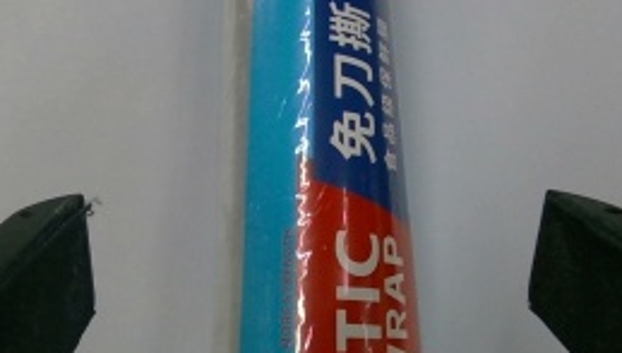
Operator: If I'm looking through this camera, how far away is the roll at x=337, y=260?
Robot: Roughly 13.1 centimetres
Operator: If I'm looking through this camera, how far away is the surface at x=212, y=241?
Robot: Roughly 19.3 centimetres
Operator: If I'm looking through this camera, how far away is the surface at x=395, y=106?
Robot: Roughly 16.0 centimetres
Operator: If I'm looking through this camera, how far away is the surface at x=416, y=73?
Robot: Roughly 20.7 centimetres
